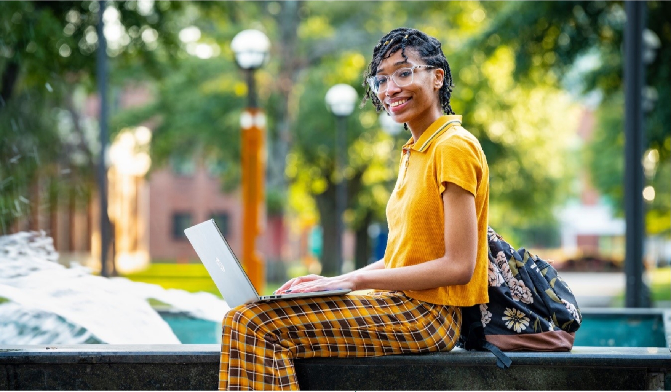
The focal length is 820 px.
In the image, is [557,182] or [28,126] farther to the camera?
[557,182]

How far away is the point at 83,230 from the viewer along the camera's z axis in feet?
123

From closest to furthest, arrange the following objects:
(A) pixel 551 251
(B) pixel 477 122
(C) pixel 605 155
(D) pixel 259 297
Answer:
(D) pixel 259 297 < (B) pixel 477 122 < (C) pixel 605 155 < (A) pixel 551 251

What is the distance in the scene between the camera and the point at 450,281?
2.85m

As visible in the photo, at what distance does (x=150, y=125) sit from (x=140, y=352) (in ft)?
105

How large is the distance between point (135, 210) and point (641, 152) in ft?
126

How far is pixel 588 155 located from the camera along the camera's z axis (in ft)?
111

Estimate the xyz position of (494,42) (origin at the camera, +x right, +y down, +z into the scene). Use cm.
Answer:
(306, -295, 1590)

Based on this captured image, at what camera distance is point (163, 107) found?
27547 mm

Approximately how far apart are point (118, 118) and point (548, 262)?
2516 centimetres

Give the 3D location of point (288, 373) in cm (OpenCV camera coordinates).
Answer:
(-16, 61, 281)

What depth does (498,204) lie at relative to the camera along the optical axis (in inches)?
1120

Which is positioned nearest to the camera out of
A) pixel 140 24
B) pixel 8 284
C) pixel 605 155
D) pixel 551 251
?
pixel 8 284

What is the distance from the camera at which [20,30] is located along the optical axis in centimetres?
1193

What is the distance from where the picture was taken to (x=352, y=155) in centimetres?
2698

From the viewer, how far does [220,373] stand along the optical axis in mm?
2812

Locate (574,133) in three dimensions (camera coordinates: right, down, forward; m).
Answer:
(9.01, -2.35, 31.14)

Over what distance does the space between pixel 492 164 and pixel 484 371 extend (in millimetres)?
22821

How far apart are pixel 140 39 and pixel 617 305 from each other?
1050 cm

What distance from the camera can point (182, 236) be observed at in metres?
47.3

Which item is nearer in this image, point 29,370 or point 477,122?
point 29,370

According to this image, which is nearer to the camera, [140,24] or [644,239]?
[644,239]

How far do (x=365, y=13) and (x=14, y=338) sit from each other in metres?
24.0
